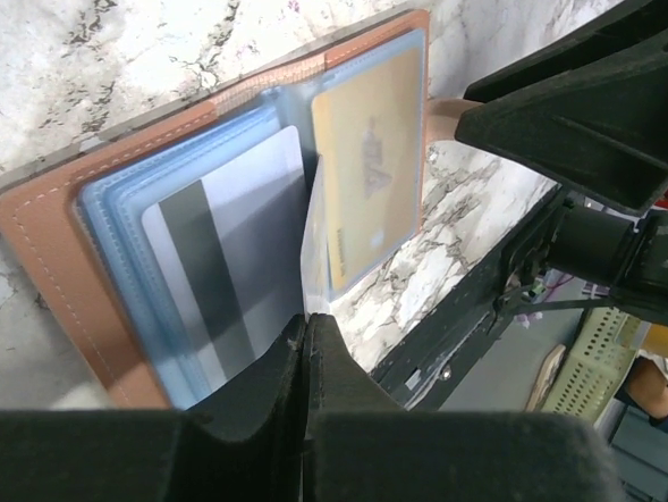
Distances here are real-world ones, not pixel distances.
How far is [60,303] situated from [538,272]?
403 mm

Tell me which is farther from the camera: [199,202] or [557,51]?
[557,51]

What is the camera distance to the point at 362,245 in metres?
0.20

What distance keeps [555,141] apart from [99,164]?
0.544ft

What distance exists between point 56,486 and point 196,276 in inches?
4.27

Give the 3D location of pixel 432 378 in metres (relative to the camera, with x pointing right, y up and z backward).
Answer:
(0.073, -0.094, -0.360)

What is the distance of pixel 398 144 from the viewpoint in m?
0.19

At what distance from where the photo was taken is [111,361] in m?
0.13

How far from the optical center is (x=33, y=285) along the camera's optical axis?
116 mm

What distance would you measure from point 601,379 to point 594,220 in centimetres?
45.4

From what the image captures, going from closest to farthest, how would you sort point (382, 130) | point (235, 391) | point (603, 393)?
point (235, 391)
point (382, 130)
point (603, 393)

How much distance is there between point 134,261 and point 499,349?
0.43 metres

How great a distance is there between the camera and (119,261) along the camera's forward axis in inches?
4.68

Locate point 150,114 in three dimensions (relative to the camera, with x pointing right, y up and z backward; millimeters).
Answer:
(-46, 34, -123)

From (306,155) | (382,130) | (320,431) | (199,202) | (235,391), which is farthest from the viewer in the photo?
(382,130)

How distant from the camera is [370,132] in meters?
0.18

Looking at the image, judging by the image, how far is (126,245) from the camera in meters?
0.12

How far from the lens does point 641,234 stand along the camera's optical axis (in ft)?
1.30

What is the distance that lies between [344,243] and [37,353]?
0.11 m

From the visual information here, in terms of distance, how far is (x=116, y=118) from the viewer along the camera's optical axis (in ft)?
0.39

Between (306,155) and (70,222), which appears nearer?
(70,222)

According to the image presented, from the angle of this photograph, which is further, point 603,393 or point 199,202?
point 603,393

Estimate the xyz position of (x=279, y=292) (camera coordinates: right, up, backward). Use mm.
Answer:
(-18, -14, -163)
